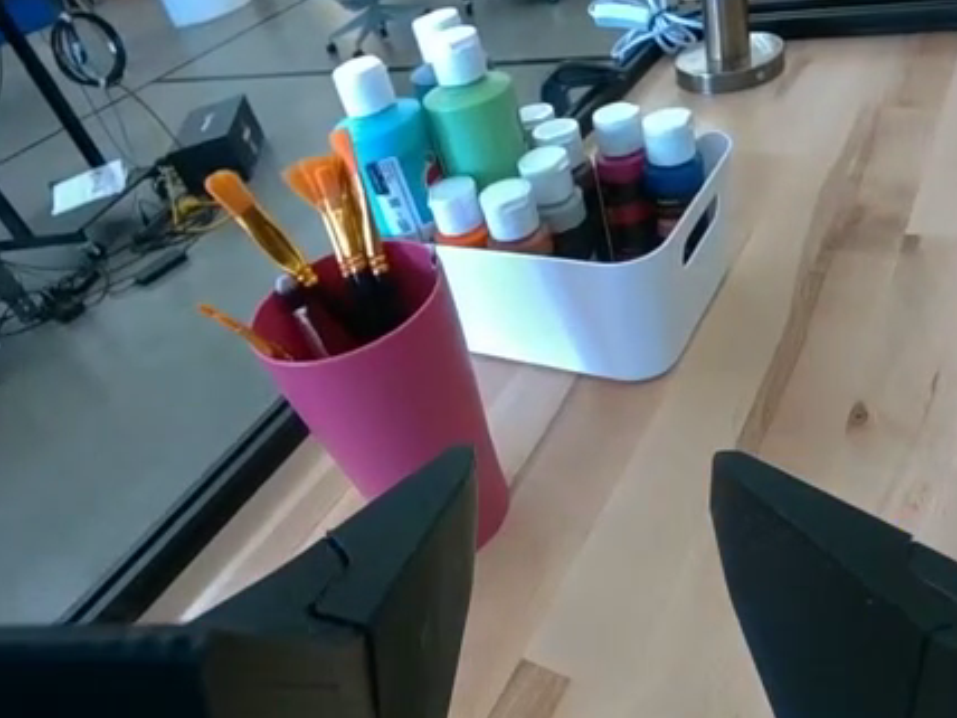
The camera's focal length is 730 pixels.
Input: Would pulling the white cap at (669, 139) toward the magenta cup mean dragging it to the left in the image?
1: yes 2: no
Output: 1
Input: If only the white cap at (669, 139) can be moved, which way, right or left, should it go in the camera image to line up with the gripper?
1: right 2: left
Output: 2
